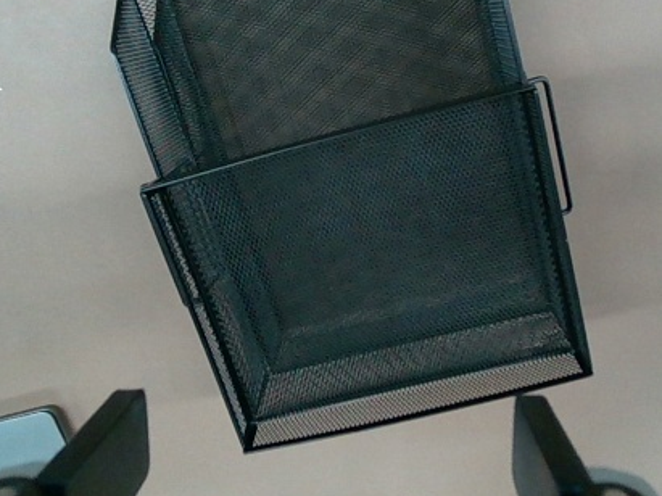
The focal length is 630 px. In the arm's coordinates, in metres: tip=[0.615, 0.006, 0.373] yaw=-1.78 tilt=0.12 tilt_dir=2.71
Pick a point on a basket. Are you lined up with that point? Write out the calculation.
Basket: pixel (353, 208)
Going straight down, the gripper lands at: (371, 152)
Error right in the image ~ -0.017 m
Error up in the image ~ -0.050 m
Image right, in the arm's axes = (cos(yaw), sin(yaw)) = (cos(-1.78), sin(-1.78)) = (-0.208, -0.978)
Image up, in the arm's axes = (-sin(yaw), cos(yaw)) = (0.978, -0.208)
Move = error right * image right + error up * image up = -0.017 * (-0.208, -0.978) + (-0.050) * (0.978, -0.208) = (-0.045, 0.027) m
Goal = tip + move = (0.615, 0.006) + (-0.045, 0.027) = (0.570, 0.033) m
Distance to move = sqrt((-0.045)**2 + 0.027**2) = 0.052 m
Lined up (within 0.02 m)? 0.052 >= 0.02, so no
